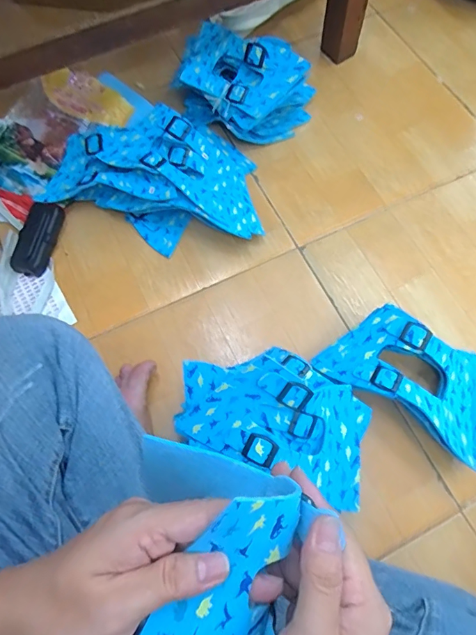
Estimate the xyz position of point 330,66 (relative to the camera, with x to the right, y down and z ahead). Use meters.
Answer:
(0.173, -0.471, 0.812)

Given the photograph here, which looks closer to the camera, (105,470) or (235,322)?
(105,470)

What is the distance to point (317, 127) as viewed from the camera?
2.462ft

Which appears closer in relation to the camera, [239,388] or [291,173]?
[239,388]

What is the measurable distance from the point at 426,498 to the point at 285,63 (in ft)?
2.081

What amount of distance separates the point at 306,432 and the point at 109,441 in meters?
0.205

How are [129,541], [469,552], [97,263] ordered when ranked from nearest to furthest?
[129,541], [469,552], [97,263]

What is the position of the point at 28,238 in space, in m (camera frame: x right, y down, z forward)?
(-0.303, -0.114, 0.625)

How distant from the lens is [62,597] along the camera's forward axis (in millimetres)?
205

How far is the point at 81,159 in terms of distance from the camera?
0.664m

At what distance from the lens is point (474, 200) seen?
0.682 m

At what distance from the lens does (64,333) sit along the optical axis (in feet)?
1.255

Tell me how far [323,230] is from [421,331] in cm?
22.1

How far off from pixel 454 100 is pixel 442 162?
0.488 feet

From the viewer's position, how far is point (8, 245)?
638mm

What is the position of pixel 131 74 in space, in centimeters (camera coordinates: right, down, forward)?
(-19.9, -45.3, 80.5)

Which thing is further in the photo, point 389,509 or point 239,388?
point 389,509

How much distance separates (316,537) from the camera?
224mm

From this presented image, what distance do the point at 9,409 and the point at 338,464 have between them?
335 mm

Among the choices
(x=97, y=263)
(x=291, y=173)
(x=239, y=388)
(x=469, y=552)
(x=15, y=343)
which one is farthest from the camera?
(x=291, y=173)

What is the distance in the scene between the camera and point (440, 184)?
0.697 metres

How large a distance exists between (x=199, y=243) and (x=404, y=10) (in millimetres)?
646

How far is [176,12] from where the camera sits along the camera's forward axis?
589mm
